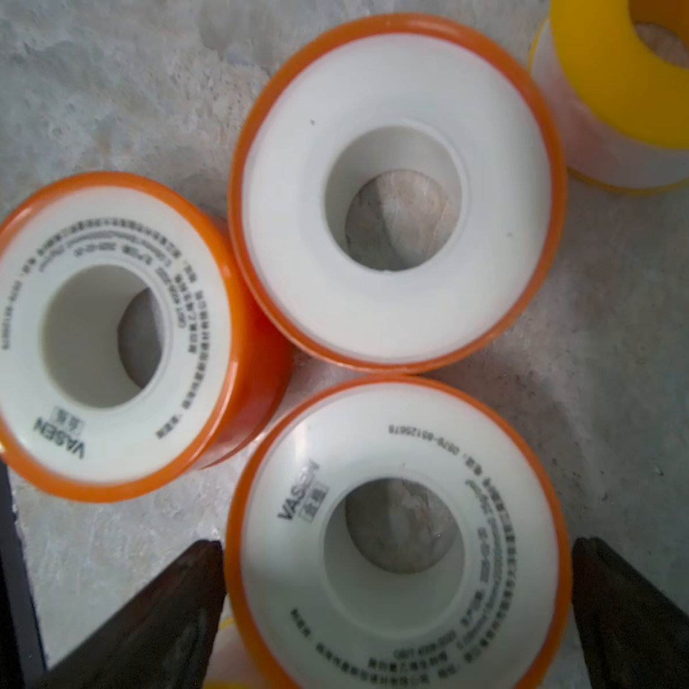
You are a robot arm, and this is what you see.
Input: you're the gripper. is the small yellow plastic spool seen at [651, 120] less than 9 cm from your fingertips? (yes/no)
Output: No.
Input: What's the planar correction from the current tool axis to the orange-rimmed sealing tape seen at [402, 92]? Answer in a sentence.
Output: The in-plane displacement between the gripper axis and the orange-rimmed sealing tape seen at [402, 92] amounts to 0 cm to the right and 10 cm up.
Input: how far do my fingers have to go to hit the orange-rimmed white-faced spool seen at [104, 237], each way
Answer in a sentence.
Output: In the tool frame, the orange-rimmed white-faced spool seen at [104, 237] is offset from the fingertips by 7 cm to the left, 7 cm up and 3 cm forward.
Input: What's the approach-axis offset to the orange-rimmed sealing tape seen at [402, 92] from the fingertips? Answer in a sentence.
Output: Along where the gripper points, the separation between its tips and the orange-rimmed sealing tape seen at [402, 92] is 4 cm.
